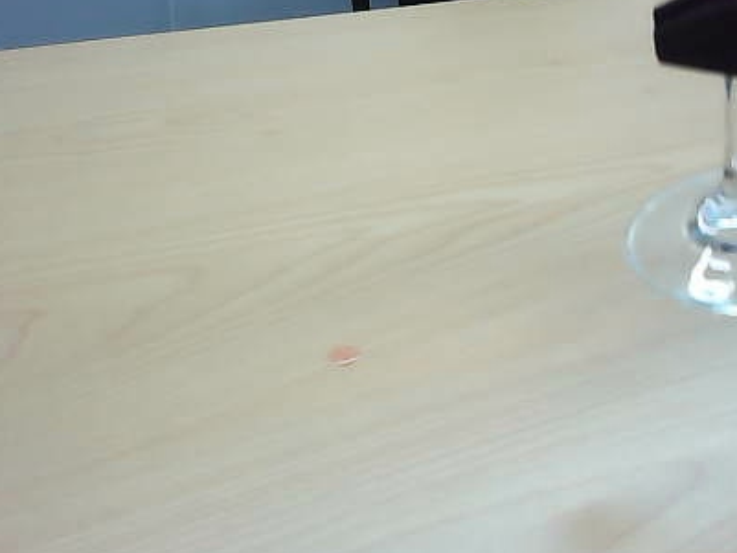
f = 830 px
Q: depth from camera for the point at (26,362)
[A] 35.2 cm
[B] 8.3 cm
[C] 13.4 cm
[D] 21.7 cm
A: [A]
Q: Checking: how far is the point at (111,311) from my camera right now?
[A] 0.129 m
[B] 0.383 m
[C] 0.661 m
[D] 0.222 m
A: [B]
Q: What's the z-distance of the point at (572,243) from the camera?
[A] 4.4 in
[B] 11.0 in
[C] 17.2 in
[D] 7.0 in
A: [C]
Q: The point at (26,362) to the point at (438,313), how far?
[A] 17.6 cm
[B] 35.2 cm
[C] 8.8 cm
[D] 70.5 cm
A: [A]
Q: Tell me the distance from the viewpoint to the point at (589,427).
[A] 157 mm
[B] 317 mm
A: [B]
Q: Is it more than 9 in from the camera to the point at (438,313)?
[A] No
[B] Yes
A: [B]
